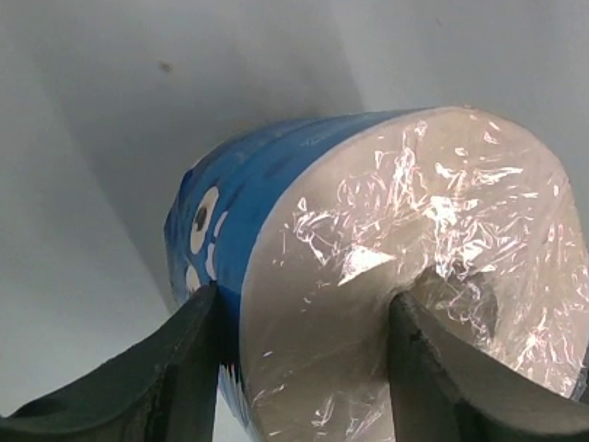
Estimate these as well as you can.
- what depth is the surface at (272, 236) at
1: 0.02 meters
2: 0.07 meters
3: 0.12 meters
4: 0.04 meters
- 3
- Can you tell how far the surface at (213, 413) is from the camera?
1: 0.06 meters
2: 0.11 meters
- 2
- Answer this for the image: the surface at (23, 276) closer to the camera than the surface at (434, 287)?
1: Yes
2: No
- 2
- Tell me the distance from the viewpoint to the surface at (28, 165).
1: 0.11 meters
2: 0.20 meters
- 2
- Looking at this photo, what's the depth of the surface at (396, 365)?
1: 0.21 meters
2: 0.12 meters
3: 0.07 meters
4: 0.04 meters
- 2
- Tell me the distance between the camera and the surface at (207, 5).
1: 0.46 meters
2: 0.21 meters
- 2
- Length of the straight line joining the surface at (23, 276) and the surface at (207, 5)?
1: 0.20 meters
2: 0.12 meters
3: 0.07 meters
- 2
